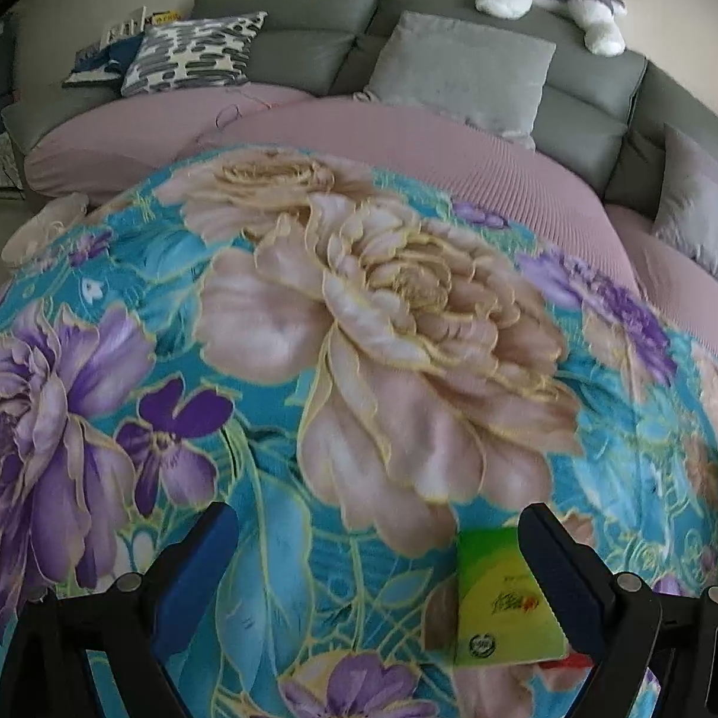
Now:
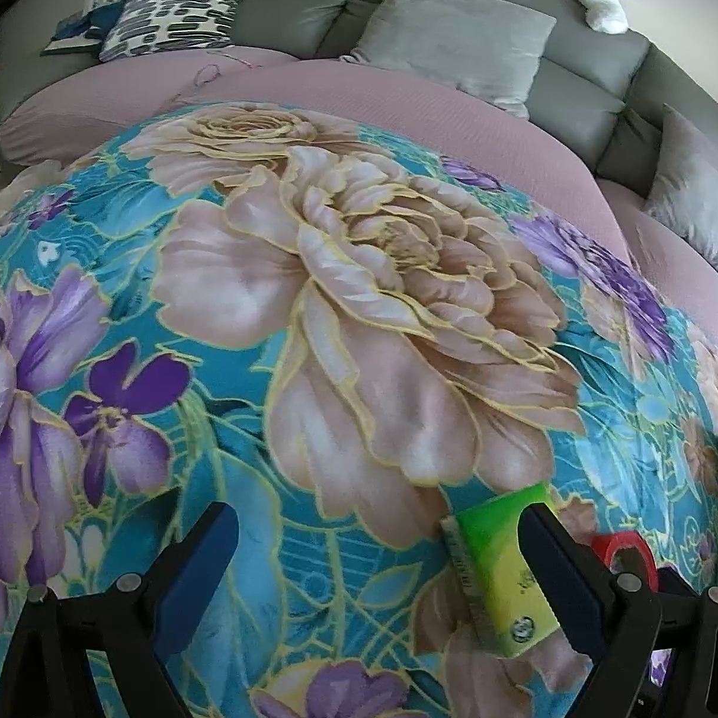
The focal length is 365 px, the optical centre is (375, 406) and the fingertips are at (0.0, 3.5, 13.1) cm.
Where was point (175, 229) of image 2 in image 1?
[211, 275]
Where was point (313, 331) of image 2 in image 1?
[337, 369]
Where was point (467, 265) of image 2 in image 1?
[475, 304]
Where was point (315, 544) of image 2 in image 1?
[340, 551]
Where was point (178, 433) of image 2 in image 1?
[222, 456]
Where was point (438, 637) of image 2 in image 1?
[446, 635]
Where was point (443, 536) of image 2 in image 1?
[451, 546]
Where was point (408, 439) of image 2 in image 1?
[421, 462]
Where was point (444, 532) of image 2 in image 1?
[452, 543]
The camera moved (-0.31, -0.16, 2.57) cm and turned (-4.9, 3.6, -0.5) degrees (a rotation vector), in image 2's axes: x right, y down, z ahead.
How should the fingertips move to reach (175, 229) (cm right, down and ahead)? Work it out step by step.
In image 1: (211, 275)
Lens distortion: too large to triangulate
Depth ≈ 17.1 cm
Right of the camera ≈ -11.7 cm
Down from the camera ≈ -10.3 cm
From the fingertips = (right, down, depth) - fingertips = (-11.7, -10.3, 17.1) - (0.0, 3.5, 13.1) = (-11.7, -13.8, 4.0) cm
Between the fingers? no
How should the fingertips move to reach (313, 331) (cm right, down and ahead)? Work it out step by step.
In image 1: (337, 369)
Lens distortion: small
Corrected for the turn = (337, 369) rotated by (4.9, -3.6, 0.5) degrees = (313, 336)
Parallax in y = 336 - 331 = 5 px, too small to triangulate
Depth ≈ 16.9 cm
Right of the camera = (x - centre x) * depth / focal length = (313 - 375) * 16.9 / 365 = -2.9 cm
Down from the camera = (y - centre y) * depth / focal length = (331 - 406) * 16.9 / 365 = -3.5 cm
From the fingertips = (right, down, depth) - fingertips = (-2.9, -3.5, 16.9) - (0.0, 3.5, 13.1) = (-2.9, -7.0, 3.8) cm
Between the fingers? no
